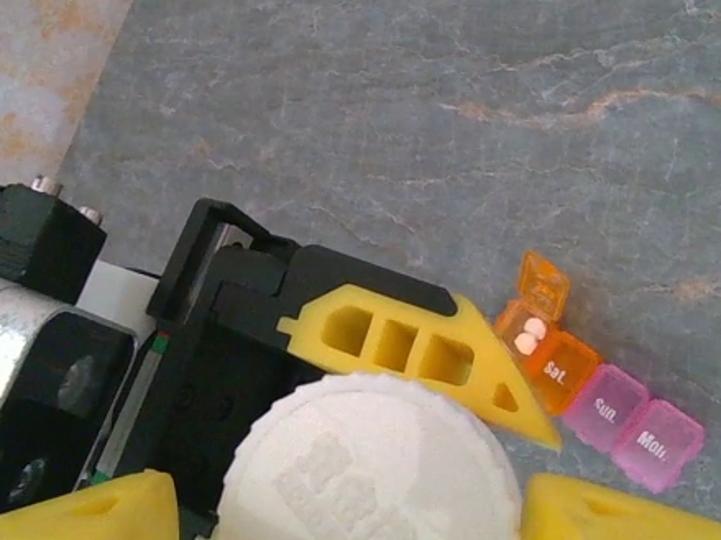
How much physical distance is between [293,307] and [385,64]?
0.33 meters

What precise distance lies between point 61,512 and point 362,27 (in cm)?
43.1

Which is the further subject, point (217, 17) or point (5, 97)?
point (5, 97)

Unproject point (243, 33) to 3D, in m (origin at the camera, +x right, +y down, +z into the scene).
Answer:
(-0.095, -0.193, 0.517)

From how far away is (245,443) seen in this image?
3.54 inches

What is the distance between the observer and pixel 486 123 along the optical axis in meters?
0.40

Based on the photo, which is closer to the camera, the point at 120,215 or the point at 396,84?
the point at 396,84

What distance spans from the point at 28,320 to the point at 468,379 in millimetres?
87

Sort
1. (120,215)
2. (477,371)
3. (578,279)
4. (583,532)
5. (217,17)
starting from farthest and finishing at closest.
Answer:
(120,215)
(217,17)
(578,279)
(477,371)
(583,532)

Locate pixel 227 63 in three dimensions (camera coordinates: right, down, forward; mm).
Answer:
(-110, -171, 524)

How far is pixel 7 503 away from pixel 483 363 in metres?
0.09

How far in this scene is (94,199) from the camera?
598mm

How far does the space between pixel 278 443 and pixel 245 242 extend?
9.0cm

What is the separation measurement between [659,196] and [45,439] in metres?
0.32

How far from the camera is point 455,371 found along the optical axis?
0.487ft

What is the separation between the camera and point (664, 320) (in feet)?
1.10

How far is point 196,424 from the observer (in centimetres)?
15.1

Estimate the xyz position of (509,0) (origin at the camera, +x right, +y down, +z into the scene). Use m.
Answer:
(0.093, -0.168, 0.398)

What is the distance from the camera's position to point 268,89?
497 mm

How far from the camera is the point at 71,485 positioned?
4.72 inches

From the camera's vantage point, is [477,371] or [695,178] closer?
[477,371]

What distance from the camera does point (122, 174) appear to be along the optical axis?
22.89 inches

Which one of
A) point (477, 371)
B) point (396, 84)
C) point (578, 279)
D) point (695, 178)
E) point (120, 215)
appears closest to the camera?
point (477, 371)
